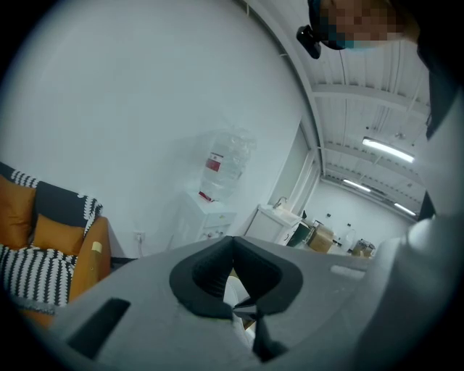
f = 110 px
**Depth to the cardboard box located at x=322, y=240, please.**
2.464 metres

